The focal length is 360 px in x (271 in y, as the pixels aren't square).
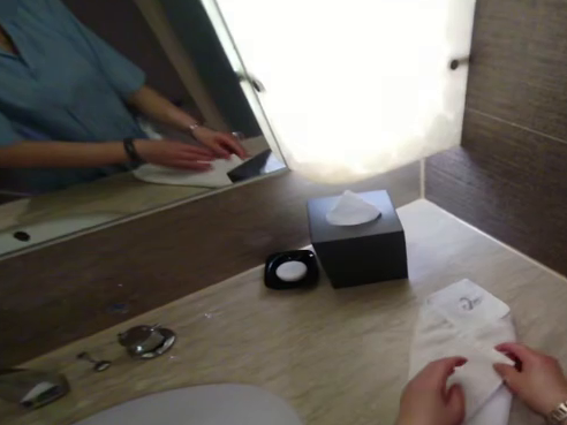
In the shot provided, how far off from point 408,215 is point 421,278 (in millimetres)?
220

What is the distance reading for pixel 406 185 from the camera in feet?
2.483

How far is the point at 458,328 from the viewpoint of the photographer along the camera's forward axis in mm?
460

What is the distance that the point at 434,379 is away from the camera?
1.062ft

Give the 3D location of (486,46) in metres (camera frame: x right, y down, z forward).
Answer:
(0.246, -0.276, 0.453)

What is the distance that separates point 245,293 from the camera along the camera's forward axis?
653mm

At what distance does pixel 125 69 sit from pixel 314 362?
102.2cm

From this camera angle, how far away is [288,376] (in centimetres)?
48.0

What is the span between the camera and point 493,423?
0.326 meters

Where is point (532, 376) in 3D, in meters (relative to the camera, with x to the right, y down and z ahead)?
(0.262, 0.238, 0.310)

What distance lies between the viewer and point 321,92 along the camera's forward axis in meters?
0.500

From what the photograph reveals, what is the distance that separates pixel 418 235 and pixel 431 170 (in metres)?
0.171

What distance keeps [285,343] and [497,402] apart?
31.9cm

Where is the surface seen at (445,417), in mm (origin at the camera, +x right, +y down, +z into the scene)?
(140, 255, 280)

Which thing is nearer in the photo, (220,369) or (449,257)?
(220,369)

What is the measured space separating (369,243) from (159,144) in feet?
2.027

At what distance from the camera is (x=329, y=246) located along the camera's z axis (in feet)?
1.772

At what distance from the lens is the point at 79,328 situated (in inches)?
25.70

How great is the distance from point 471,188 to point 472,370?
0.415m
